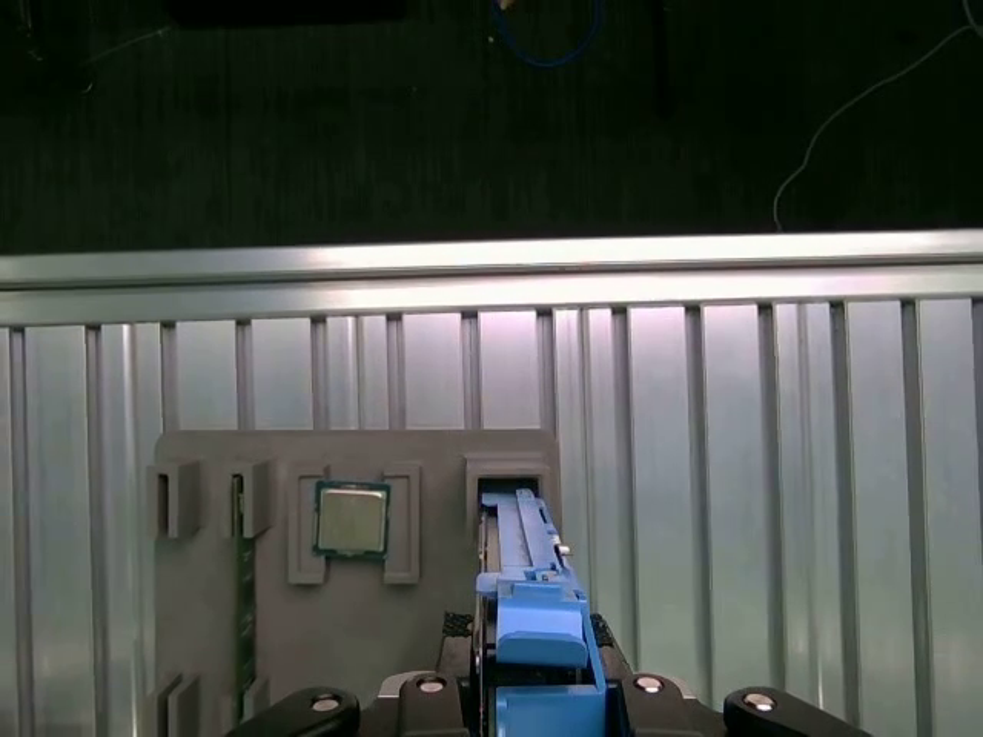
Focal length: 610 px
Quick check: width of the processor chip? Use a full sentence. In reality, the processor chip is 3.7 cm wide.
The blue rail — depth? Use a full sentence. The estimated depth of the blue rail from the camera is 13.4 cm.
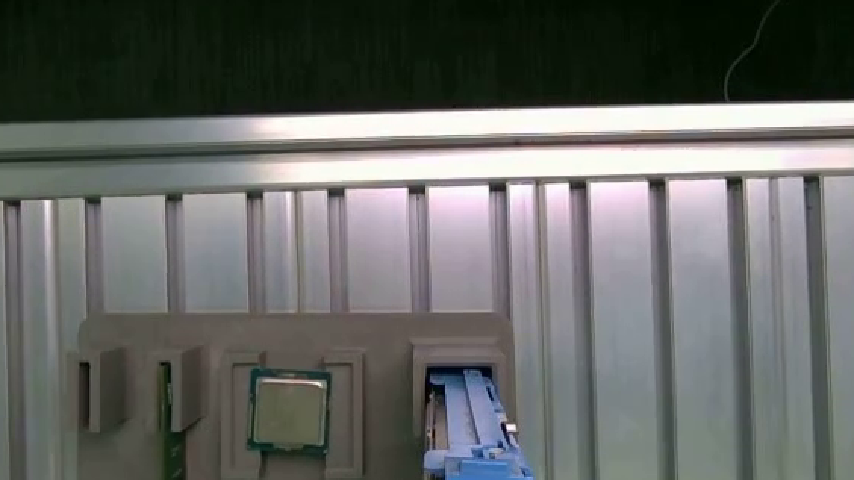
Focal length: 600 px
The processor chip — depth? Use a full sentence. The estimated depth of the processor chip from the camera is 27.1 cm.
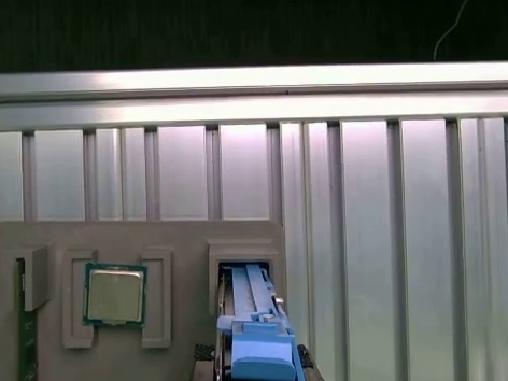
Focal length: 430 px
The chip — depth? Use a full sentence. The estimated depth of the chip from the camera is 25.3 cm.
